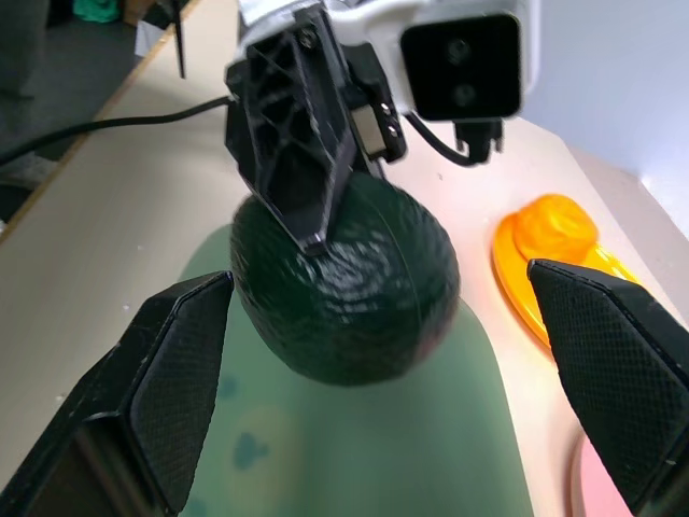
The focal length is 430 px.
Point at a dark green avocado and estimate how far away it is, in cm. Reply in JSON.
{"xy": [350, 315], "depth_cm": 8.3}
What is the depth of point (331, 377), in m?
0.09
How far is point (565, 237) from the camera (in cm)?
36.4
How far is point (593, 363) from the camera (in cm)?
7.7
